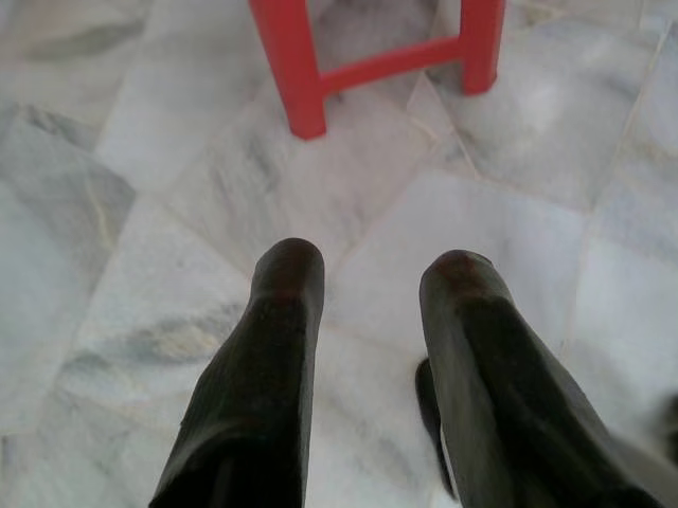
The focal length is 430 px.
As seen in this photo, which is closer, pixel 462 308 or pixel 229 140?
pixel 462 308

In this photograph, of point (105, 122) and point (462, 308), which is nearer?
point (462, 308)

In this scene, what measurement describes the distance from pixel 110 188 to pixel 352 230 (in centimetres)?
45.1

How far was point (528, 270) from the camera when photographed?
2.082ft

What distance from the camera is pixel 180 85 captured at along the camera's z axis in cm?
80.5

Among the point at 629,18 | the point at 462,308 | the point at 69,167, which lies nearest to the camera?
the point at 462,308

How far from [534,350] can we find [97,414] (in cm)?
80.3

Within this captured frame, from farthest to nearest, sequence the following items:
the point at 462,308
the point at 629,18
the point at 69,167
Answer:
the point at 69,167 → the point at 629,18 → the point at 462,308

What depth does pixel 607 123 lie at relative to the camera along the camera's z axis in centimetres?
66.0

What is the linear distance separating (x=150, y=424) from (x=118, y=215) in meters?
0.361

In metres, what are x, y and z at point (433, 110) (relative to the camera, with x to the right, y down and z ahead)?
(0.150, -0.232, 0.697)

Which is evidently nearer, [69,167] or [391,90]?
[391,90]

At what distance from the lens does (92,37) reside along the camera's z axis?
865 millimetres

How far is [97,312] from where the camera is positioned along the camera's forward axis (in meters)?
0.731

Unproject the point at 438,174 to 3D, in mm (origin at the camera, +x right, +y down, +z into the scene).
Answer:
(152, -125, 678)

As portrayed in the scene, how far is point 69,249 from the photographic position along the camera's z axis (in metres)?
0.766

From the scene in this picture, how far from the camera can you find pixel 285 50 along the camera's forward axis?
0.524 meters

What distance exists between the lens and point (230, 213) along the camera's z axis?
0.720 m

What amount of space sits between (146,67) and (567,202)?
0.794 m

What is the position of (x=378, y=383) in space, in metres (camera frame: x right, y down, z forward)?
(0.055, 0.192, 0.634)

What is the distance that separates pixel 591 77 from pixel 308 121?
1.485 feet

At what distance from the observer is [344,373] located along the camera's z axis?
25.38 inches

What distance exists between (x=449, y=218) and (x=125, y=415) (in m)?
0.604
